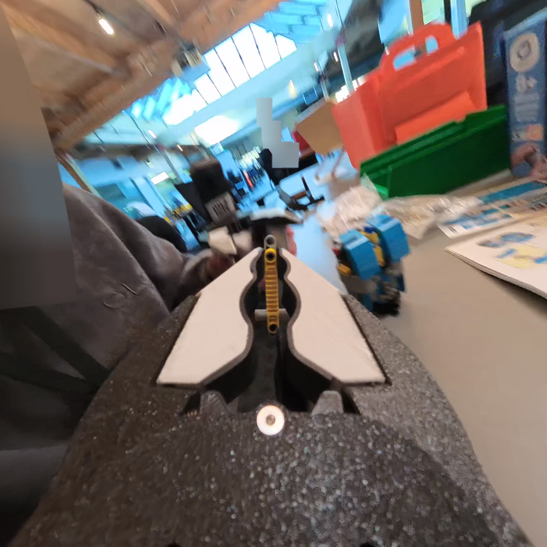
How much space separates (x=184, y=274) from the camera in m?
0.422

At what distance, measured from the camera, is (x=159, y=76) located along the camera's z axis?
4240mm

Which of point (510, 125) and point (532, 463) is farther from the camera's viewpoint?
point (510, 125)

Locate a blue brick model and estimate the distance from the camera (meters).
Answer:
(373, 266), 0.243 meters

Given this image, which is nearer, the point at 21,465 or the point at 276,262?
the point at 276,262

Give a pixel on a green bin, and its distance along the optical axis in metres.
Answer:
(438,153), 0.450 metres

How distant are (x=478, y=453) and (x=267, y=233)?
0.268 metres

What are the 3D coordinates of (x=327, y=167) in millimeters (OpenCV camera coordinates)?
(338, -669, 1443)

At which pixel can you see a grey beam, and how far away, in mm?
(270, 241), 146 mm

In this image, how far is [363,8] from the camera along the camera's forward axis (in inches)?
191.43

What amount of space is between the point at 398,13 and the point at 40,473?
7513 millimetres

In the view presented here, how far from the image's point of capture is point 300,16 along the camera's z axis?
479.8cm

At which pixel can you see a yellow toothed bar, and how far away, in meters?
(271, 291), 0.139 meters

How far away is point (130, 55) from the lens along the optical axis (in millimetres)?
4119

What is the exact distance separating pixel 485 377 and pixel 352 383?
21.0 centimetres

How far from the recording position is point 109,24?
10.555ft

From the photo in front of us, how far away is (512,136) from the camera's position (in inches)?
15.91

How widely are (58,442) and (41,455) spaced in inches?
0.74

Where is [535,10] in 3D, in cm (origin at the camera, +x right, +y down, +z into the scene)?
(92.4, -92.9, 81.1)

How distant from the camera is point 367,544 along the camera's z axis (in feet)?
0.120

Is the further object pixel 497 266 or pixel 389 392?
pixel 497 266
